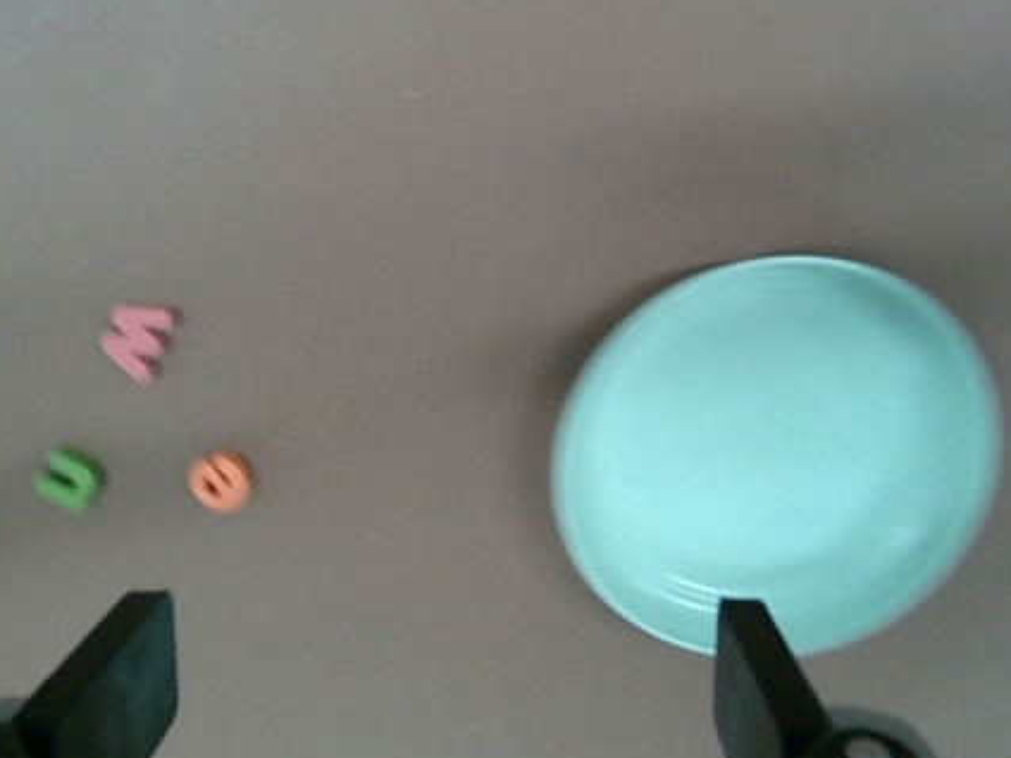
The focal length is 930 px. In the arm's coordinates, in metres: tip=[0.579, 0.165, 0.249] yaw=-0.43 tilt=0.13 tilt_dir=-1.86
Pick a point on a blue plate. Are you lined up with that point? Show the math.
Blue plate: pixel (780, 435)
Going straight down, the gripper lands at: (473, 280)
Gap right in the picture ≈ 0.142 m
Gap up in the picture ≈ -0.075 m
Picture right, in the arm's axes = (cos(yaw), sin(yaw)) = (cos(-0.43), sin(-0.43)) = (0.909, -0.417)
Picture up, in the arm's axes = (-sin(yaw), cos(yaw)) = (0.417, 0.909)
Move = gap right * picture right + gap up * picture up = 0.142 * (0.909, -0.417) + (-0.075) * (0.417, 0.909) = (0.098, -0.127) m
Goal = tip + move = (0.579, 0.165) + (0.098, -0.127) = (0.677, 0.038) m
Length of the move = sqrt(0.098^2 + (-0.127)^2) = 0.160 m
Lined up (within 0.02 m)? 0.160 >= 0.02, so no
